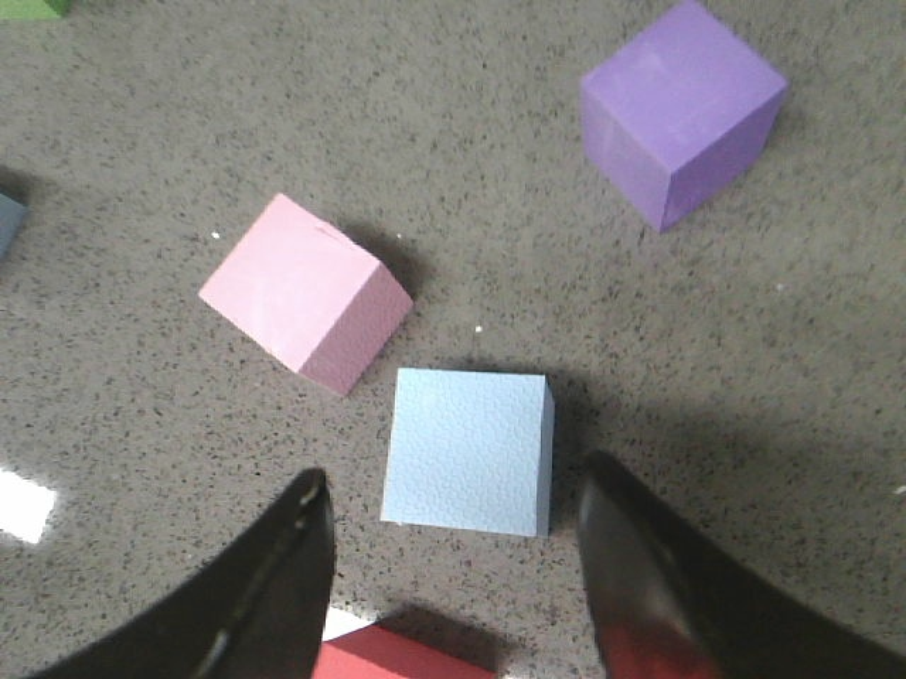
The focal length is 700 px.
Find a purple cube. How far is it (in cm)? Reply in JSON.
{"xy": [681, 106], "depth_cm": 28.9}
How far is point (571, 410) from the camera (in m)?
0.323
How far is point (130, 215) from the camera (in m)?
0.404
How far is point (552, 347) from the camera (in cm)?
33.3
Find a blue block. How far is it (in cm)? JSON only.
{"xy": [473, 432], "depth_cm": 26.6}
